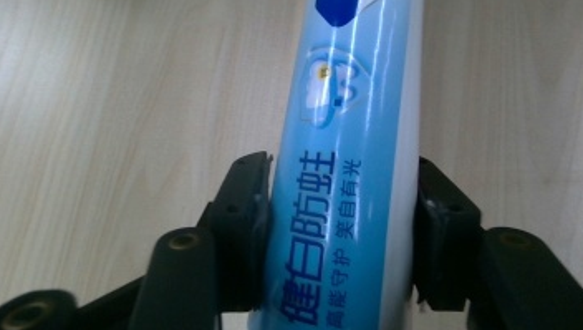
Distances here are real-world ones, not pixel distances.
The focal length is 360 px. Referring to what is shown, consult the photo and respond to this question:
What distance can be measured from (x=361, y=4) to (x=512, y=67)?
129 mm

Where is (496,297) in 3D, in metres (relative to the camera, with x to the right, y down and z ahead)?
(0.035, 0.023, 0.061)

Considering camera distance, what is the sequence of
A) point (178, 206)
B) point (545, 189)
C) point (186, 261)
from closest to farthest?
point (186, 261) < point (545, 189) < point (178, 206)

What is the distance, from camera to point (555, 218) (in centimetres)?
15.3

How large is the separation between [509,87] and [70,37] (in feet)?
0.783

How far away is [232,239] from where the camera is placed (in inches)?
2.88

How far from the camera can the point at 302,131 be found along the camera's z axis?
78mm

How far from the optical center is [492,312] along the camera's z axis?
0.202 feet

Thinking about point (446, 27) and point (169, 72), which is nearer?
point (446, 27)

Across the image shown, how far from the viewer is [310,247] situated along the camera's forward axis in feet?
0.240

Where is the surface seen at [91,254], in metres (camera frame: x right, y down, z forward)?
(-0.103, 0.046, 0.186)

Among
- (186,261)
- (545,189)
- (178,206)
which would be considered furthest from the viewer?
(178,206)

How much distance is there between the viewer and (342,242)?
7.2 cm

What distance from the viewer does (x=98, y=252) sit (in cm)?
18.6

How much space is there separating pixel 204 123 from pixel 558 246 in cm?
17.2

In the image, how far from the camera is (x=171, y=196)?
0.184 meters

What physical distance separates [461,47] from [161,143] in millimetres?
158

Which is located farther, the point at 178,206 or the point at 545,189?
the point at 178,206

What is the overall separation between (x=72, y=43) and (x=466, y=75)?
0.712ft

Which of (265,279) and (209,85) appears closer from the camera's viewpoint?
(265,279)

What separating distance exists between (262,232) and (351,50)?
43 mm

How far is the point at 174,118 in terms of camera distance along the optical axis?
190 millimetres

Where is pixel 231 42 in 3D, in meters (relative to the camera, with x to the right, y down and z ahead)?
(-0.032, -0.066, 0.192)
